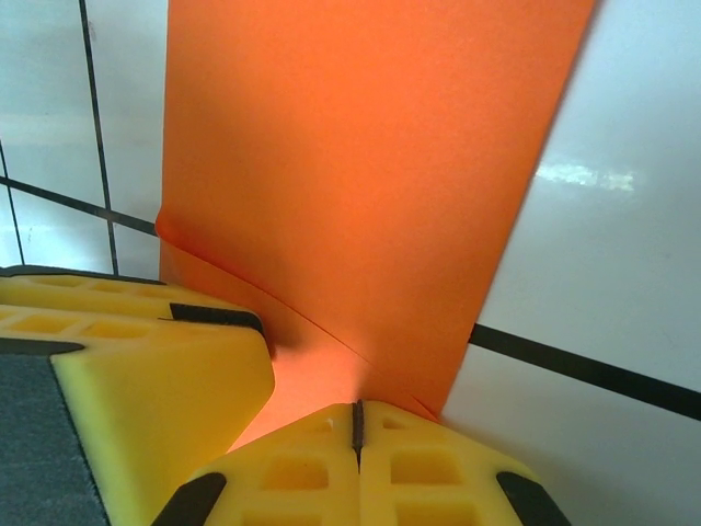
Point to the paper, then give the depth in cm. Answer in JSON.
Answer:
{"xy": [362, 164], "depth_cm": 8.1}

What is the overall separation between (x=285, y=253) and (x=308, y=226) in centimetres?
1.0

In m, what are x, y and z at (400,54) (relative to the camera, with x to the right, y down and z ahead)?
(0.008, -0.036, 0.072)

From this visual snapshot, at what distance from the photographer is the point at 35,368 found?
6.3cm

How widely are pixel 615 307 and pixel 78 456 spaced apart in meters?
0.083

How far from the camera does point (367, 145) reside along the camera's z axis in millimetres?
80

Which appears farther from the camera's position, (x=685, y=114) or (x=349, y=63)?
(x=349, y=63)

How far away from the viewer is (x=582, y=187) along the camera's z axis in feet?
0.198

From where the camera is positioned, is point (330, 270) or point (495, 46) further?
point (330, 270)

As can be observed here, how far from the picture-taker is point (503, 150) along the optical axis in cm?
6.5

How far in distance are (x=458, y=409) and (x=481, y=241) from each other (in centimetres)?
3.2

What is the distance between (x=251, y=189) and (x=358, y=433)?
59 millimetres

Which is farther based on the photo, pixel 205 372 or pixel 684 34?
pixel 205 372

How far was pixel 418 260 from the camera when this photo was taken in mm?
78

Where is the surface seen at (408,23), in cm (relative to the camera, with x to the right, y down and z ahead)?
(0.9, -4.0, 7.0)

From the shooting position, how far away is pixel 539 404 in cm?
7.1

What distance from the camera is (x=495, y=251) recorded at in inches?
2.74

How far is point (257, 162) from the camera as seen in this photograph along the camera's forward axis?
0.321ft
